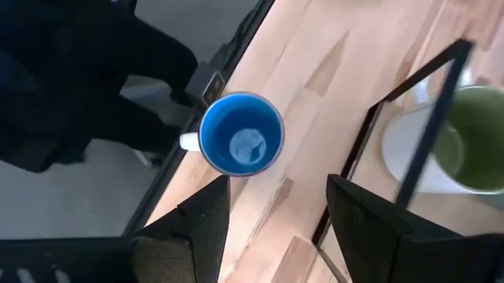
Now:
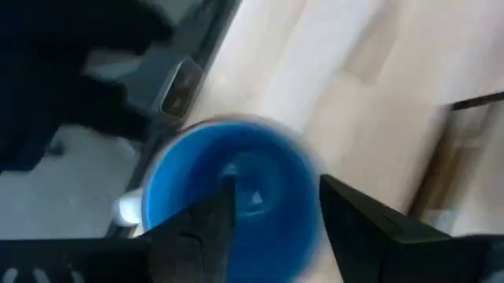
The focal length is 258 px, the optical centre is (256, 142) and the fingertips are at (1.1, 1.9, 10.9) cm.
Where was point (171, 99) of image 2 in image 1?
[208, 92]
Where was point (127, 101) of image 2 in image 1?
[185, 90]
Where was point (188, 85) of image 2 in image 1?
[216, 87]
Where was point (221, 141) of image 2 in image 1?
[238, 112]
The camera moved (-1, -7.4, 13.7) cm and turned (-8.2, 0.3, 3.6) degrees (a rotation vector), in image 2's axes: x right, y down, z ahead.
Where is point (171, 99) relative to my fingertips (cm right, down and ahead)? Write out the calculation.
Same point in image 1: (208, 92)
Lens distortion: small
With the camera's turn undone = (208, 92) rotated by (8.2, -0.3, -3.6) degrees = (200, 56)
Shift in y = 56 - 99 = -43 px
Pixels from centre = 56 - 142 = -86 px
Depth = (focal length * move down - pixels from centre * move ahead) / shift = (258 * (-7.4) - (-86) * 13.7) / (-43) = (-1909.2 - (-1178.2)) / (-43) = -731 / (-43) = 17.0 cm
Right of the camera = (x - centre x) * depth / focal length = (171 - 256) * 17.0 / 258 = -5.6 cm
Down from the camera = (y - centre y) * depth / focal length = (99 - 142) * 17.0 / 258 = -2.8 cm
Offset = (right, down, depth) - fingertips = (-5.6, -2.8, 17.0) - (1.1, 1.9, 10.9) = (-6.7, -4.7, 6.1) cm
Between the fingers? no
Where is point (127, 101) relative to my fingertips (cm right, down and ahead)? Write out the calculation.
Same point in image 1: (185, 90)
Lens distortion: small
With the camera's turn undone = (185, 90) rotated by (8.2, -0.3, -3.6) degrees = (176, 55)
Shift in x = 176 - 127 = 49 px
Pixels from centre = 176 - 256 = -80 px
Depth = (focal length * move right - pixels from centre * move ahead) / shift = (258 * (-1) - (-80) * 13.7) / 49 = (-258 - (-1096)) / 49 = 838 / 49 = 17.1 cm
Right of the camera = (x - centre x) * depth / focal length = (127 - 256) * 17.1 / 258 = -8.6 cm
Down from the camera = (y - centre y) * depth / focal length = (101 - 142) * 17.1 / 258 = -2.7 cm
Offset = (right, down, depth) - fingertips = (-8.6, -2.7, 17.1) - (1.1, 1.9, 10.9) = (-9.7, -4.6, 6.2) cm
Between the fingers? no
